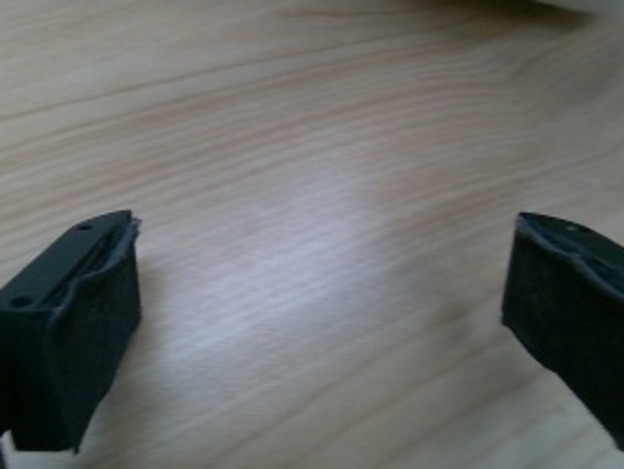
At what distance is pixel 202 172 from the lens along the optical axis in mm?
115

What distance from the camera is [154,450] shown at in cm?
8.9

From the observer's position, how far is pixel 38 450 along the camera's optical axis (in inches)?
2.53

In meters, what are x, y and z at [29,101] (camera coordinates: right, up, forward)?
(-0.072, 0.034, 0.115)

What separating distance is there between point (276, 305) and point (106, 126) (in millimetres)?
63

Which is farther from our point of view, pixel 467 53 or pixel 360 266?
pixel 467 53

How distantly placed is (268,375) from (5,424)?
5.0cm

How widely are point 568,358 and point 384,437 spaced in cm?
3.9

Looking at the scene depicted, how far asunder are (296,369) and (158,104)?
7.5 centimetres

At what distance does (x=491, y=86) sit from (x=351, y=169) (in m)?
0.05

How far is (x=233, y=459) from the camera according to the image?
9.1 cm

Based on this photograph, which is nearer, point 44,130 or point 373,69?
point 44,130

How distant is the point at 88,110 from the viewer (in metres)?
0.12

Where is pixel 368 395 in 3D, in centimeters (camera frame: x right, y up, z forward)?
(1.2, -3.4, 10.0)

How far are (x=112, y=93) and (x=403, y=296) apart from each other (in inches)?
3.54

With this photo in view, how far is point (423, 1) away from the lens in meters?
0.15

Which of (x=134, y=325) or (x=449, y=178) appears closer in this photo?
(x=134, y=325)

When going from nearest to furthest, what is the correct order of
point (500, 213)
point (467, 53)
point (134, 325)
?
point (134, 325), point (500, 213), point (467, 53)

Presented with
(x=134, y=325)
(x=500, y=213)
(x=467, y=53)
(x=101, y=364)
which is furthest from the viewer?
(x=467, y=53)

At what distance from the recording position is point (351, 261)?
0.368 ft

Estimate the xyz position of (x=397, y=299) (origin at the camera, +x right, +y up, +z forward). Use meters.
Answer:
(0.019, -0.015, 0.110)

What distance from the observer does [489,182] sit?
0.13 meters

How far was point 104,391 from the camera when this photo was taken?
0.07 m
